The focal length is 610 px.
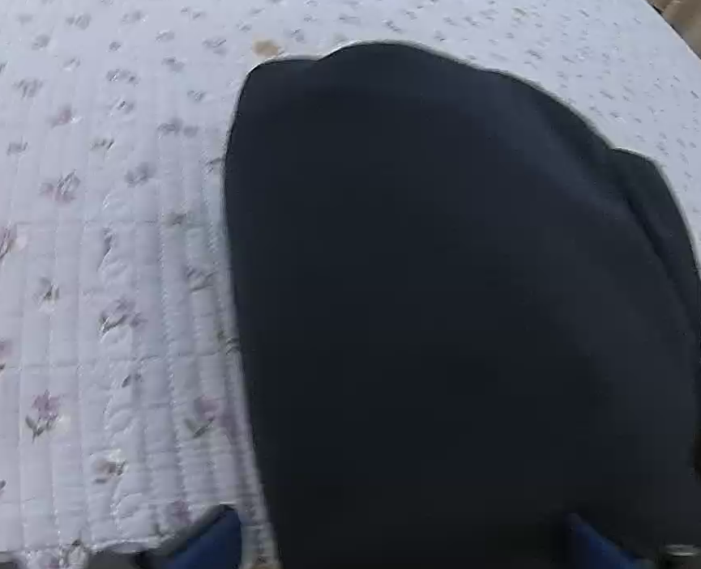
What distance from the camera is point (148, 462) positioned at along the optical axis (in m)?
0.190

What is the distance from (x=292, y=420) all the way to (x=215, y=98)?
0.727 ft

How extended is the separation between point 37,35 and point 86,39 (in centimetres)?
3.2

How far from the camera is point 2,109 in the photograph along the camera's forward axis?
26.5 centimetres

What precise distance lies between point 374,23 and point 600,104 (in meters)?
0.241

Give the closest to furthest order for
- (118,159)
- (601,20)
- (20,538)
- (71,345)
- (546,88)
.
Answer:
(20,538) < (71,345) < (118,159) < (546,88) < (601,20)

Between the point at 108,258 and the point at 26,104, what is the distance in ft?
0.386

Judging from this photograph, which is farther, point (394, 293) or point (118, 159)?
point (118, 159)

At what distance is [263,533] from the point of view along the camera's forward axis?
0.188 m

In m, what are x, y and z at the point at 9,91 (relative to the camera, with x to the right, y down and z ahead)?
(-0.183, -0.109, 0.275)

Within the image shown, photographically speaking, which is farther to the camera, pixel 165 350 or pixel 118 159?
pixel 118 159

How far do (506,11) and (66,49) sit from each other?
476 mm

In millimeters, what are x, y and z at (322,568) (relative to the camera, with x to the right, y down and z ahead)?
(-9, 74, 146)

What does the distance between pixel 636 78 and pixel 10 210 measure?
0.694m

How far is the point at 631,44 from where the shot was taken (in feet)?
2.521

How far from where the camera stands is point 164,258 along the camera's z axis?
244 mm

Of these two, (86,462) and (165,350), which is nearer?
(86,462)

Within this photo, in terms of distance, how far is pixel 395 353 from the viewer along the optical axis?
6.69 inches

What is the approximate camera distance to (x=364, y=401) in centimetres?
16.4

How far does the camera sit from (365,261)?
0.182 metres

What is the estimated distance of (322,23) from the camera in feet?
1.391

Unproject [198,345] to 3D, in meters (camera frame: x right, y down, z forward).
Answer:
(-0.058, 0.022, 0.225)

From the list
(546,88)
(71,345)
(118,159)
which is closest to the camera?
(71,345)
